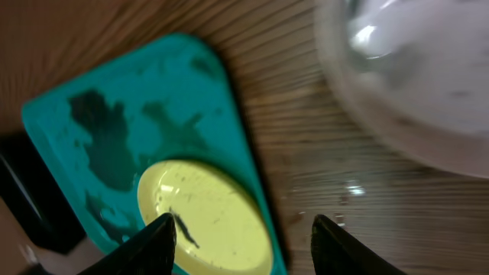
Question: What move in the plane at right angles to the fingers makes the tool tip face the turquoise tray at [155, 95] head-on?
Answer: Go 9.5 centimetres left and 0.1 centimetres up.

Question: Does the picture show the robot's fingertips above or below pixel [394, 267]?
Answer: The robot's fingertips appear above pixel [394, 267] in the picture.

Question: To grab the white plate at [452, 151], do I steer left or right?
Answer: For the white plate, it's right.

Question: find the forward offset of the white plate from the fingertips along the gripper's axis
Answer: I'd say 6.9 centimetres.

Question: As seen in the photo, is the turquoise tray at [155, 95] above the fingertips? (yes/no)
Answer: Yes.

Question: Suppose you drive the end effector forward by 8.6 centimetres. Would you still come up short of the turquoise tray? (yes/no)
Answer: Yes.

